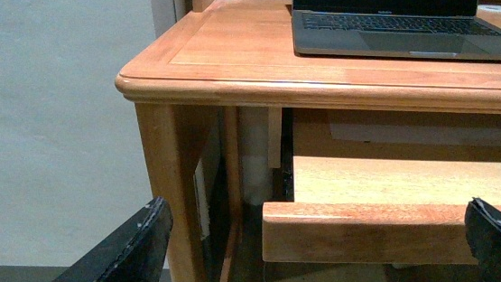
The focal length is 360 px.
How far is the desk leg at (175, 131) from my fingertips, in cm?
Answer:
30.4 centimetres
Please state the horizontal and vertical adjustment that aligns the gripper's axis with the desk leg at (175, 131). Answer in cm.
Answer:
12.6 centimetres to the left, 11.4 centimetres down
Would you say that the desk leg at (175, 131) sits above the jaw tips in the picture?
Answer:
yes
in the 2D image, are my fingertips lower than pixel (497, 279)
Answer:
no
